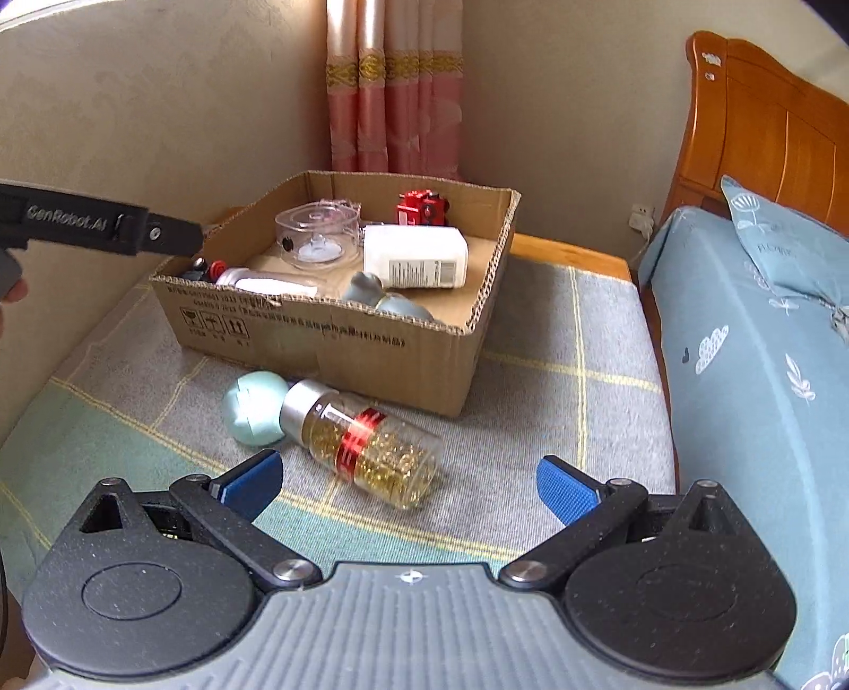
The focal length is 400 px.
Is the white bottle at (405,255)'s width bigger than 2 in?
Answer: Yes
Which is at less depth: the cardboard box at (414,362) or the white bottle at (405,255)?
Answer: The cardboard box is nearer.
